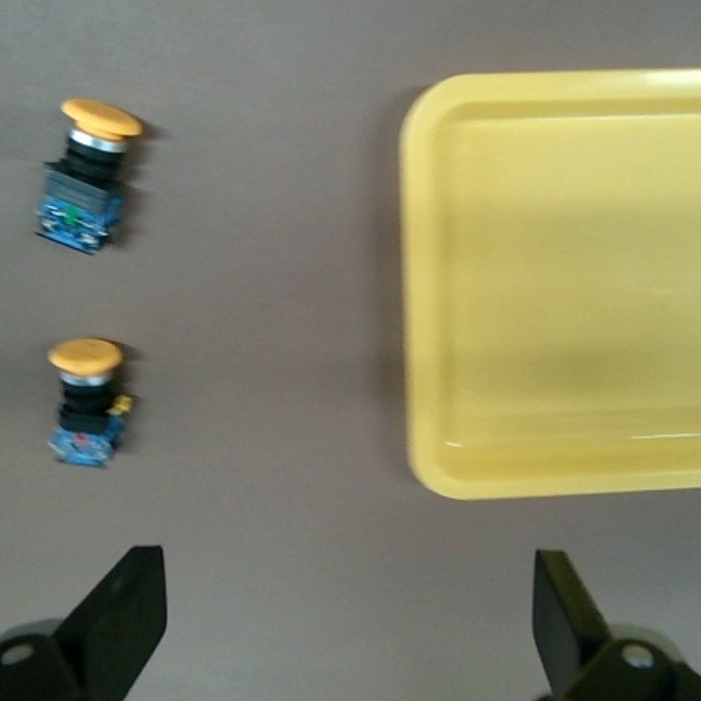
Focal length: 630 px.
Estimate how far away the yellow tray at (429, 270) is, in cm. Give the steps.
Actual span ≈ 26.6 cm
Edge pixels: (655, 70), (666, 489)
Apparent span = √((666 - 655)² + (489 - 70)²) = 419 px
Depth = focal length × actual span / apparent span = 630 × 26.6 / 419 = 40.0 cm
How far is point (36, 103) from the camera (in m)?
0.35
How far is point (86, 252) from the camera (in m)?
0.36
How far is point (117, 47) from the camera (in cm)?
34.6
